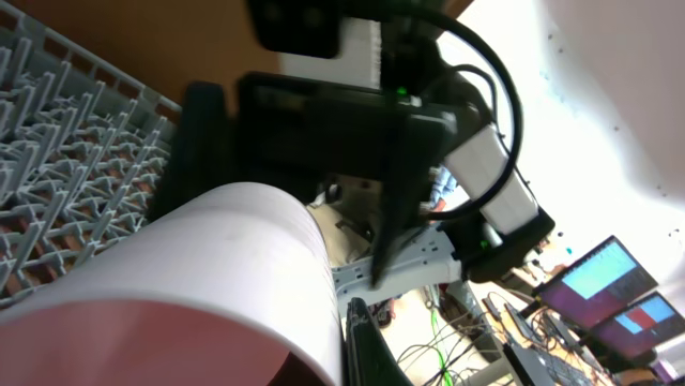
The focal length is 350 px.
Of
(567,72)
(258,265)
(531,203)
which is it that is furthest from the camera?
(567,72)

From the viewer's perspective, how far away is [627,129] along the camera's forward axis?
200.9 cm

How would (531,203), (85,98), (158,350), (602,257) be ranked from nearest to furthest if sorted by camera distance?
1. (158,350)
2. (531,203)
3. (85,98)
4. (602,257)

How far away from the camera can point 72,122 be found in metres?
0.56

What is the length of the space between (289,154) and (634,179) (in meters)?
2.72

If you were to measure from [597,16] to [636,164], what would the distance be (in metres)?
0.99

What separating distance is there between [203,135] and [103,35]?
669 mm

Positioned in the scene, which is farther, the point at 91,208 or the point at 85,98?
the point at 85,98

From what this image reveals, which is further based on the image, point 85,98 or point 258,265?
point 85,98

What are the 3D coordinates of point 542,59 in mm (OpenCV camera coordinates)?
(1091, -737, 1890)

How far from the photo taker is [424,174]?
0.15 m

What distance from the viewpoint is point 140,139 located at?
652mm

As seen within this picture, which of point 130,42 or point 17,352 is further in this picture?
point 130,42

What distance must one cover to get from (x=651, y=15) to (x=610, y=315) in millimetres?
1358

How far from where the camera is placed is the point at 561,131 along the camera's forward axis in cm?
210.8

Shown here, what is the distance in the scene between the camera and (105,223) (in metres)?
0.49

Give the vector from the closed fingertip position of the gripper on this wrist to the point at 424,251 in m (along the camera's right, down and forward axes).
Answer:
(0.105, 0.040, 0.350)

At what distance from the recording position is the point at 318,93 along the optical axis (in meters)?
0.17

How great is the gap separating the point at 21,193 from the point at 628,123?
8.535 feet

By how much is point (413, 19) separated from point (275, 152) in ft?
0.44

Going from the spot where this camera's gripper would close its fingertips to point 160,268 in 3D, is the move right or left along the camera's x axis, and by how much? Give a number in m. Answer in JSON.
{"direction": "left", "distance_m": 0.027}

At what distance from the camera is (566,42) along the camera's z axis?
71.30 inches

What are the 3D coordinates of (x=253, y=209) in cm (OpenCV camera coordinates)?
(-2.3, 0.4, 9.0)

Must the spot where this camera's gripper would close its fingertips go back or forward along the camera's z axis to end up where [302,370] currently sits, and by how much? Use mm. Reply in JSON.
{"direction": "back", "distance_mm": 36}

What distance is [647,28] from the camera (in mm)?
1613

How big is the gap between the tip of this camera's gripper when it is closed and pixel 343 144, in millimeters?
105

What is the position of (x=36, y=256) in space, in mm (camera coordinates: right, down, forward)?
(-371, 76, 416)
